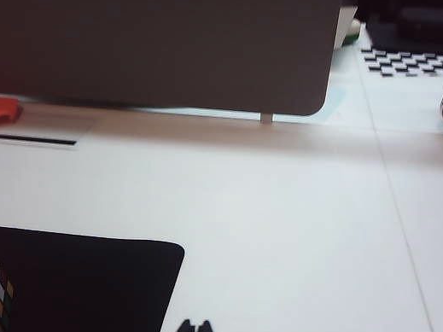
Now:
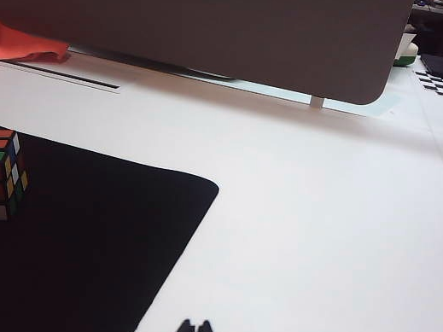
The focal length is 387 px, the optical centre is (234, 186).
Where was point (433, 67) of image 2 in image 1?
[377, 40]
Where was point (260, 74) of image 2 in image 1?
[209, 101]
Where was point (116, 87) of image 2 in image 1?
[73, 143]
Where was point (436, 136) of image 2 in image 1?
[379, 134]
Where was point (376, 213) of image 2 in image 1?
[326, 245]
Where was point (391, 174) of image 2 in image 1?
[338, 193]
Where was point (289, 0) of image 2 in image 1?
[222, 33]
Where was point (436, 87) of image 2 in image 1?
[381, 67]
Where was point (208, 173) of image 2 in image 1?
[174, 233]
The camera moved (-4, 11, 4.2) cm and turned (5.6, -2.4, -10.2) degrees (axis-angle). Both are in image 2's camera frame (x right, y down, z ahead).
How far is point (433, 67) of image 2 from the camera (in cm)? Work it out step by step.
In image 1: (377, 40)
Lens distortion: small
Without the rotation = (377, 40) rotated by (-5.6, 2.4, 10.2) degrees = (412, 108)
Disparity in y = 108 - 67 = 41 px
Pixels from centre = 108 - 186 = -78 px
Depth = (focal length · move down - pixels from centre · move ahead) / disparity = (387 · 11 - (-78) · 4.2) / 41 = (4257 - (-327.6)) / 41 = 4584.6 / 41 = 111.8 cm
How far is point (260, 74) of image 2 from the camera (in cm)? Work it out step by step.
In image 1: (209, 101)
Lens distortion: small
Without the rotation = (209, 101) rotated by (-5.6, 2.4, 10.2) degrees = (237, 138)
Disparity in y = 138 - 74 = 64 px
Pixels from centre = 138 - 186 = -48 px
Depth = (focal length · move down - pixels from centre · move ahead) / disparity = (387 · 11 - (-48) · 4.2) / 64 = (4257 - (-201.6)) / 64 = 4458.6 / 64 = 69.7 cm
